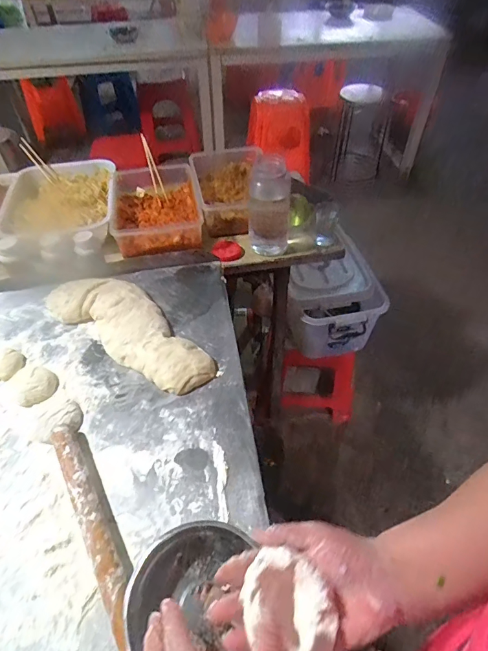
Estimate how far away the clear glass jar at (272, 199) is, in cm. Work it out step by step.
Opposite edges: (271, 155), (266, 257)
Actual span ≈ 21.5 cm
Apparent span = √((271 − 266)² + (257 − 155)²) = 102 px
Focal length ≈ 410 px
Distance from the camera = focal length × actual span / apparent span = 410 × 21.5 / 102 = 86.4 cm
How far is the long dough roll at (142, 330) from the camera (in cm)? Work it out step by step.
Opposite edges: (65, 283), (205, 384)
Actual span ≈ 30.2 cm
Apparent span = √((205 − 65)² + (384 − 283)²) = 173 px
Distance from the camera = focal length × actual span / apparent span = 410 × 30.2 / 173 = 71.6 cm
